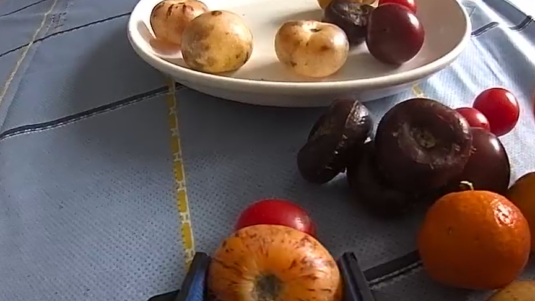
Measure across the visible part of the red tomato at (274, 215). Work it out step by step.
Actual size ≈ 2.8 cm
Edges: (240, 213), (312, 219)
Apparent size = √((312 - 240)² + (219 - 213)²) = 72 px
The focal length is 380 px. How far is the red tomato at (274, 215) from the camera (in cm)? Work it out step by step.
Depth = focal length × actual size / apparent size = 380 × 2.8 / 72 = 14.8 cm
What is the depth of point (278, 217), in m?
0.142
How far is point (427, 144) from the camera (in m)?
0.143
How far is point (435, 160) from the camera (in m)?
0.140
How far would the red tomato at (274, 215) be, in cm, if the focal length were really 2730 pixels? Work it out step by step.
Depth = focal length × actual size / apparent size = 2730 × 2.8 / 72 = 106.2 cm
